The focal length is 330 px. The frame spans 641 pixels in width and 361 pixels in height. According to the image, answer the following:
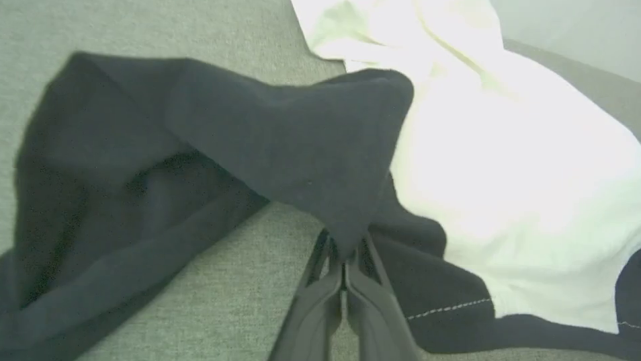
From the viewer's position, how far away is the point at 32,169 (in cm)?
14.9

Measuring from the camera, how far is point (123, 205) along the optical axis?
6.18 inches

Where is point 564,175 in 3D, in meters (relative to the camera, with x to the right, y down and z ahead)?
(0.177, -0.004, 0.224)

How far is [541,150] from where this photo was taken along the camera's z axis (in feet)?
0.770

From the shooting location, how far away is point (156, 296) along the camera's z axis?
0.150 m

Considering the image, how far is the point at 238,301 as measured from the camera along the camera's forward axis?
155 millimetres

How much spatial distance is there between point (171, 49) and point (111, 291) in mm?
171

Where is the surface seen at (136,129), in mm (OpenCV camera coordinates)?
(-86, -24, 165)

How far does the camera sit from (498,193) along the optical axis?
0.679 ft

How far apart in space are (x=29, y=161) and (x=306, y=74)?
16.9 cm

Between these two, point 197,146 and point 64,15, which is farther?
point 64,15

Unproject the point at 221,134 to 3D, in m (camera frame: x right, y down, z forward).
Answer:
(-0.045, -0.021, 0.157)

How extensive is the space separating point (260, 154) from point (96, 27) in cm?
18.2

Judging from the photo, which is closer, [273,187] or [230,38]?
[273,187]

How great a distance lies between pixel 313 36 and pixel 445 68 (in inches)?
4.27

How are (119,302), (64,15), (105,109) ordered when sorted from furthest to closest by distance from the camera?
(64,15)
(105,109)
(119,302)

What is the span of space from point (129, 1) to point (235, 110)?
18.5 centimetres

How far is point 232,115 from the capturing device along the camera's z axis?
0.158 metres

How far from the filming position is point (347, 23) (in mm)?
257

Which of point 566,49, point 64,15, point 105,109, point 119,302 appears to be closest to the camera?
point 119,302

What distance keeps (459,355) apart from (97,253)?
17.8 cm

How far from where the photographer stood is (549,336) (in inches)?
6.85

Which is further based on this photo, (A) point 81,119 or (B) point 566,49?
(B) point 566,49
